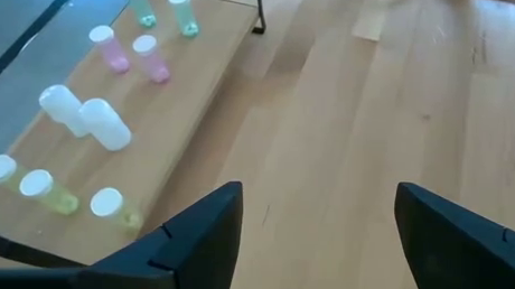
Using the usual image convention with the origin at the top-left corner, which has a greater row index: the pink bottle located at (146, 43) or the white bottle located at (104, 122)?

the white bottle

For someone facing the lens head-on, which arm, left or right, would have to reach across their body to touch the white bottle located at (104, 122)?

left

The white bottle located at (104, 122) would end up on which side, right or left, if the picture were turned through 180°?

right

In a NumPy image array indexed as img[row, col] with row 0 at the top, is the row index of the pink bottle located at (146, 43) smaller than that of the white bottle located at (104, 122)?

yes

